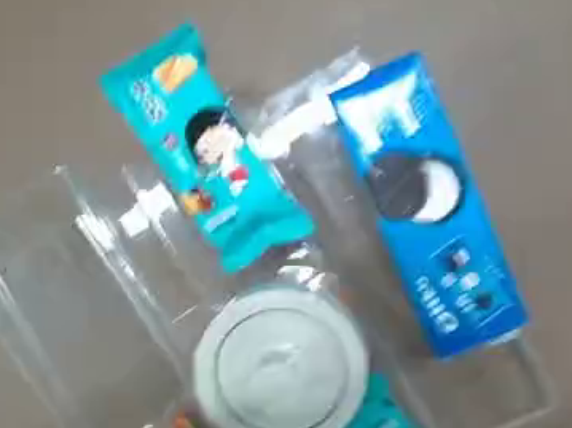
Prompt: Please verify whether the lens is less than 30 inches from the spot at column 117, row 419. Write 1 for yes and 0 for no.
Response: 1

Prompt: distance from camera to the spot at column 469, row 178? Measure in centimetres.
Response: Around 35.2 centimetres

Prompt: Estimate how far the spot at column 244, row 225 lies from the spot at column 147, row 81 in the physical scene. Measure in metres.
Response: Around 0.086 metres

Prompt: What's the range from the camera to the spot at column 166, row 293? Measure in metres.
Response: Around 0.457 metres

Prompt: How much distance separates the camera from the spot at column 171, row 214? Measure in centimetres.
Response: Around 45.4 centimetres

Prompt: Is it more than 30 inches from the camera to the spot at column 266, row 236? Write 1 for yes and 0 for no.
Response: 0

